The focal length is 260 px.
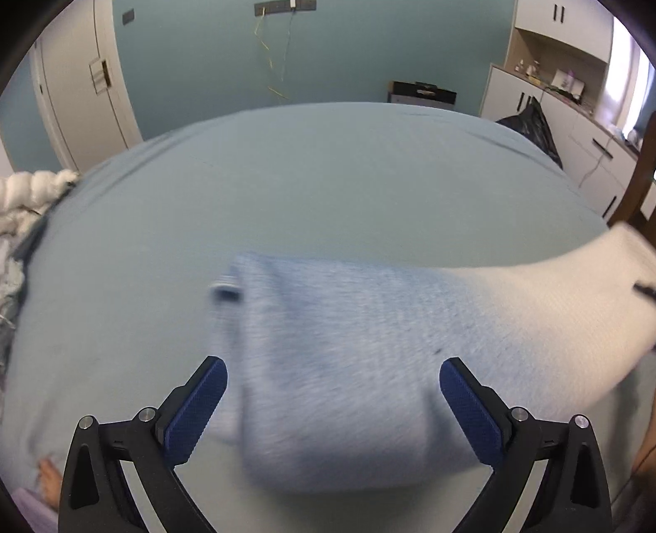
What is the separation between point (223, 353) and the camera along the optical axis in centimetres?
20.6

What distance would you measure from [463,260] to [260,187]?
0.304 m

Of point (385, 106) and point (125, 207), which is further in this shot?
point (385, 106)

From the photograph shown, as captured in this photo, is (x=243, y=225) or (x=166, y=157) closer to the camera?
(x=243, y=225)

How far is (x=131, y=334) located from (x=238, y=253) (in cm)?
16.7

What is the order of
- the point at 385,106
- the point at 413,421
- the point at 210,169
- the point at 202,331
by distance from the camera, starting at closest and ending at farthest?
1. the point at 413,421
2. the point at 202,331
3. the point at 210,169
4. the point at 385,106

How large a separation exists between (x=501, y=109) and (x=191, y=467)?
1.972 m

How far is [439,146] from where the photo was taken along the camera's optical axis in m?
0.482

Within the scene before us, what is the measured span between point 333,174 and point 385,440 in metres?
0.364

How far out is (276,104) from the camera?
1.264 m

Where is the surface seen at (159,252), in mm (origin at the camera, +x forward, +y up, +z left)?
(295, 21, 229)

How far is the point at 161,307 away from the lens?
0.247 metres

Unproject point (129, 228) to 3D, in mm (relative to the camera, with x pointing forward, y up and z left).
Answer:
(336, 70, 337)

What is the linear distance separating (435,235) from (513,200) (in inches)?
9.25

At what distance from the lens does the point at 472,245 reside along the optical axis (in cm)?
30.0

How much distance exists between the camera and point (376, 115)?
579mm

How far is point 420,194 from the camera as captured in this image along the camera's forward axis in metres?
0.363

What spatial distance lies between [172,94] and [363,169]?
1.479m

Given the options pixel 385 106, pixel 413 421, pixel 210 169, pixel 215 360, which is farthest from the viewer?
pixel 385 106

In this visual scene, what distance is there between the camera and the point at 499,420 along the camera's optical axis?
0.060 m

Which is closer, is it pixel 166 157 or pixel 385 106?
pixel 166 157

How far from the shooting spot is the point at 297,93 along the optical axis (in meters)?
1.228

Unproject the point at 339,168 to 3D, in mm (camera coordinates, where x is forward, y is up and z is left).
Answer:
(403, 163, -19)
